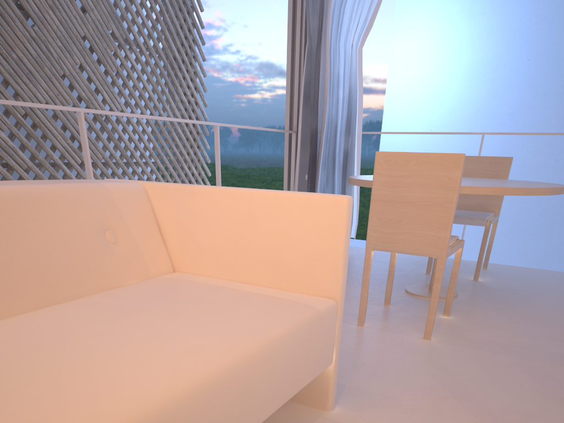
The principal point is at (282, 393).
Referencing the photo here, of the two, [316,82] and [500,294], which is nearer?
[500,294]

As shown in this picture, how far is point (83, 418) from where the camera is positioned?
1.19 ft

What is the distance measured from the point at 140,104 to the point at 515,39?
5777 mm

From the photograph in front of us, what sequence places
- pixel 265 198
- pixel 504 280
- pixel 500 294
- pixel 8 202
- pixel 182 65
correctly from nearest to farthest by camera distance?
pixel 8 202, pixel 265 198, pixel 500 294, pixel 504 280, pixel 182 65

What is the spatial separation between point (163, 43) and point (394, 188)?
11.4ft

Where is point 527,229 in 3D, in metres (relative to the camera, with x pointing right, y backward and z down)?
(3.79, -6.99, -2.53)

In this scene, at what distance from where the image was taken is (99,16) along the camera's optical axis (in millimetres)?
2879

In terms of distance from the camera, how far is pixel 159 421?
40cm

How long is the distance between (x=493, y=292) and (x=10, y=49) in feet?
9.14

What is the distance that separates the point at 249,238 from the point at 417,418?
41 cm

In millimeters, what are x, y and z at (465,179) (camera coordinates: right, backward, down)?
(587, -1447, -685)

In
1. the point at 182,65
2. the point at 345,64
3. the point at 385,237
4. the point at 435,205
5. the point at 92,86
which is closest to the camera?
the point at 435,205

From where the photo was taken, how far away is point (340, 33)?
5.91 feet

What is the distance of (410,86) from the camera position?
276 inches

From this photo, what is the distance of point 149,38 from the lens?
11.1 ft

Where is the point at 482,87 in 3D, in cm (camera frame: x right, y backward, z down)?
(291, -658, -445)

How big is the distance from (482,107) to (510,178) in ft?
3.60

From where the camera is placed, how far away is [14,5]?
7.86ft

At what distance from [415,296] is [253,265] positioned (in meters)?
0.87

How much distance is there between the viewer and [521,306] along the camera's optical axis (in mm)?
1398

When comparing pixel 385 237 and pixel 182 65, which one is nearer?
pixel 385 237

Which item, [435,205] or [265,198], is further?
[435,205]

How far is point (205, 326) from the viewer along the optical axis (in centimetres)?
54
